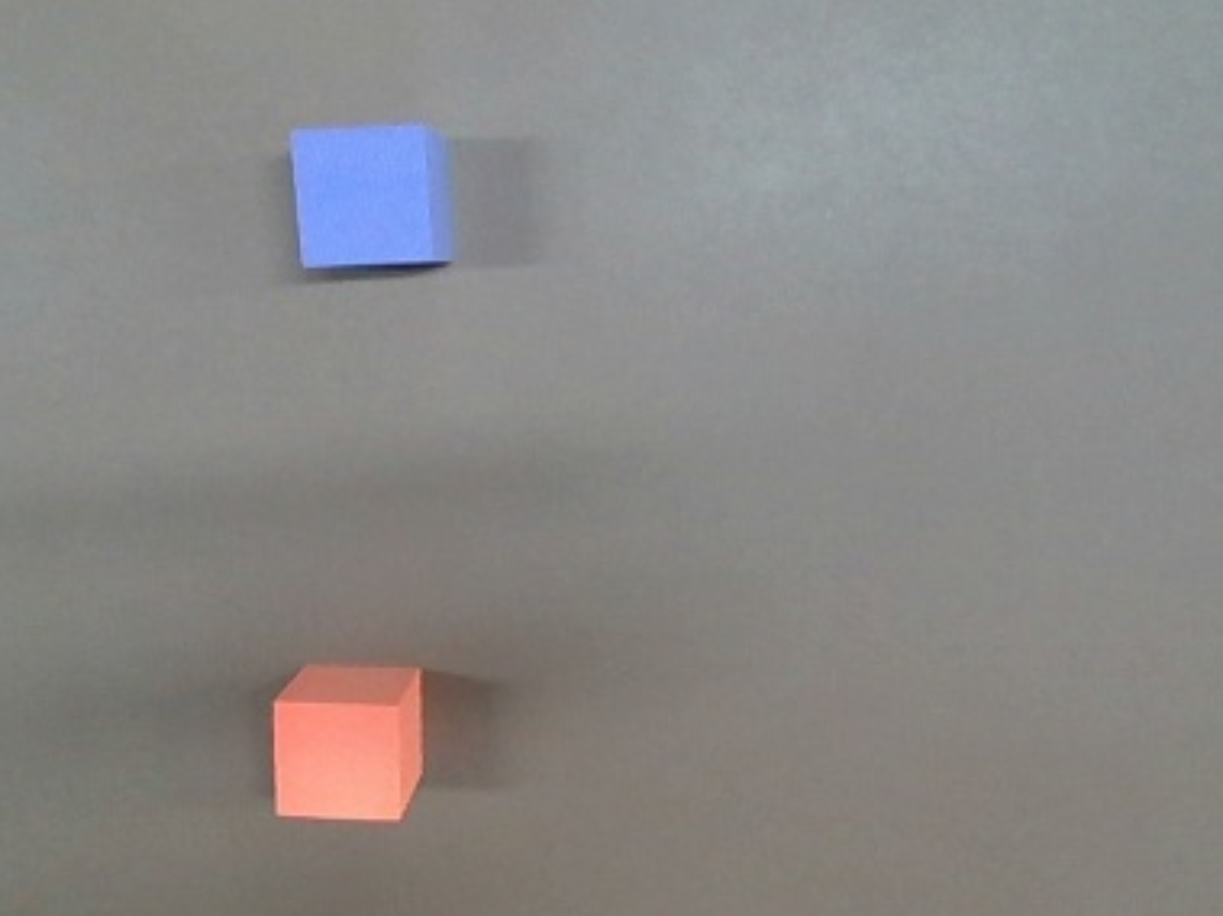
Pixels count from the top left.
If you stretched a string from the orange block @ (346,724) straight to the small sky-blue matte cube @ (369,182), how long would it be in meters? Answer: roughly 0.253 meters
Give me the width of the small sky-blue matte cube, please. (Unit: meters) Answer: roughly 0.067 meters
